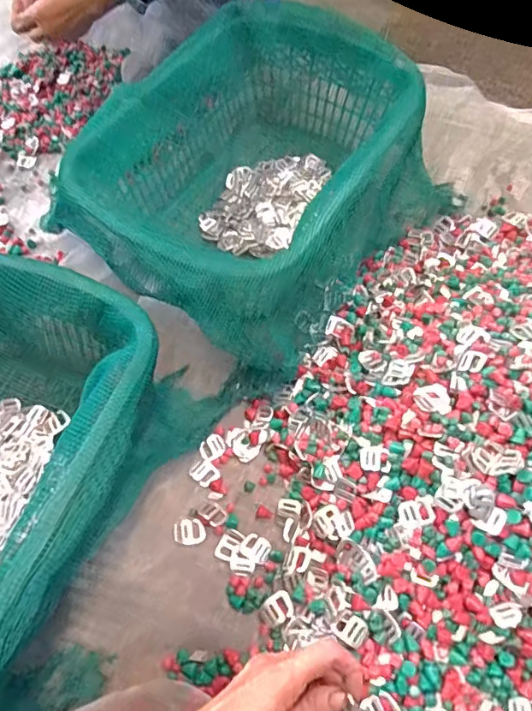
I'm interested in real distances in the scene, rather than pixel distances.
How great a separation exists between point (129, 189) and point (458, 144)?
55.5 centimetres

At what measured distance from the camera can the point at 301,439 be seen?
0.593m

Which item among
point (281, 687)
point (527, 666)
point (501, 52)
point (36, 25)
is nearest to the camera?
point (281, 687)

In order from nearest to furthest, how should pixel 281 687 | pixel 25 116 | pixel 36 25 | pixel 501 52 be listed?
pixel 281 687
pixel 36 25
pixel 25 116
pixel 501 52

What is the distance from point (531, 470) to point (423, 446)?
0.103 m

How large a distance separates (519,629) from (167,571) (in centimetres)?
35.6

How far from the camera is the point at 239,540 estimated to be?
1.871 feet

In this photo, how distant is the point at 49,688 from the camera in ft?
1.603

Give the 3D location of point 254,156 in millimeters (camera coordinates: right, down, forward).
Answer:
(-20, -354, 916)

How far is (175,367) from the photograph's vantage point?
2.260 feet

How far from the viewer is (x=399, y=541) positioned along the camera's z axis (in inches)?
20.54

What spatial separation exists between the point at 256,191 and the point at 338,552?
0.574 meters

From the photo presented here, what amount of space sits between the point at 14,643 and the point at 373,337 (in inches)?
18.89

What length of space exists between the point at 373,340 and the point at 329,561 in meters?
0.264

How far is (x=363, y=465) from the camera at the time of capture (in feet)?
1.774

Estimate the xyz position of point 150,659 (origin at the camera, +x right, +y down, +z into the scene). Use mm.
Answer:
(-115, 303, 510)

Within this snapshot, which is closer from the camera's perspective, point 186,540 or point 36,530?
point 36,530

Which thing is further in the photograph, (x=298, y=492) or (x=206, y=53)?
(x=206, y=53)

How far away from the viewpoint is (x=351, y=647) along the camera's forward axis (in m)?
0.499

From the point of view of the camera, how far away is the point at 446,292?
0.658 meters

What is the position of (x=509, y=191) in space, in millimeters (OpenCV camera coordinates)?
(399, -268, 843)

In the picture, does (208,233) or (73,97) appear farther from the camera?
(73,97)

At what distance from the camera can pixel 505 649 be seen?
1.620 feet
